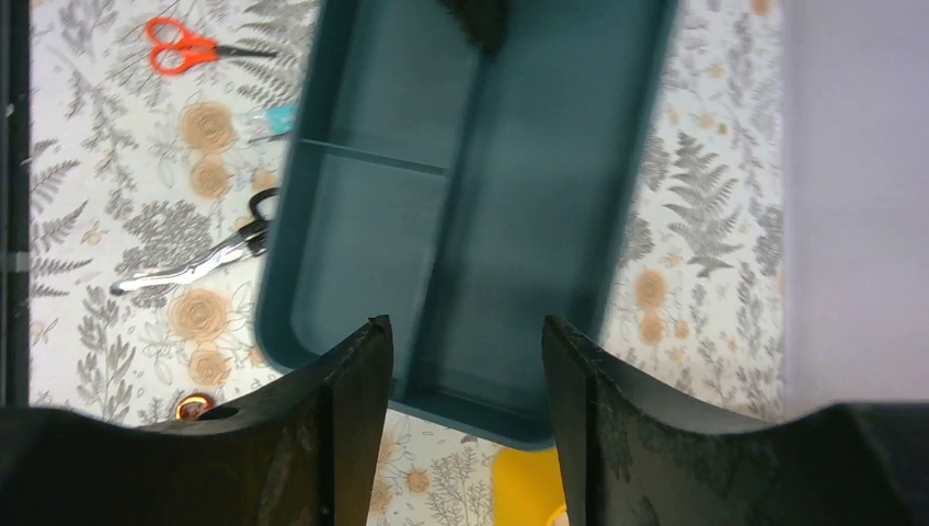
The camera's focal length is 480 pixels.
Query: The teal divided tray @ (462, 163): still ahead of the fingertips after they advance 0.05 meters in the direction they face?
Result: Yep
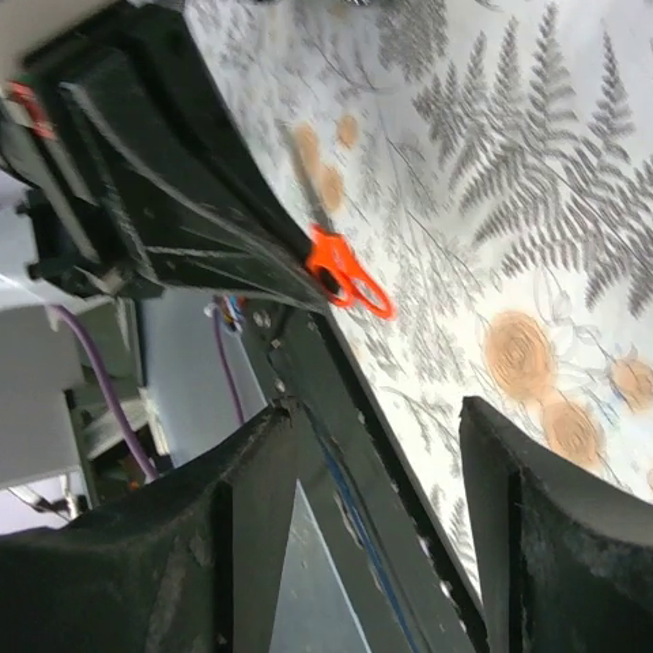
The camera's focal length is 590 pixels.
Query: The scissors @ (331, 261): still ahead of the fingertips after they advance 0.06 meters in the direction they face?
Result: Yep
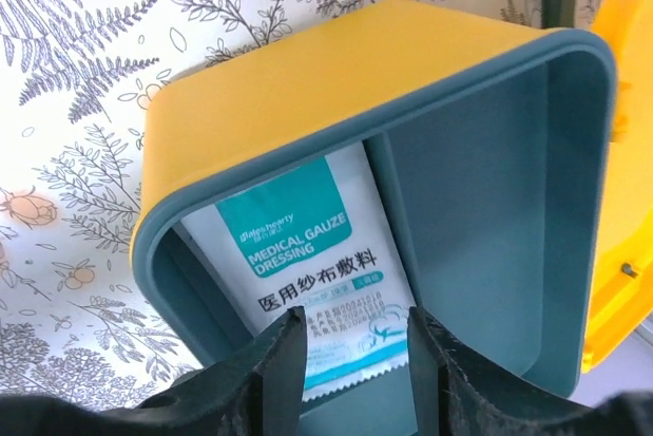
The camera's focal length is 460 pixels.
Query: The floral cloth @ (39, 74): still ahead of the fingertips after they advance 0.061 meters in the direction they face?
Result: Yep
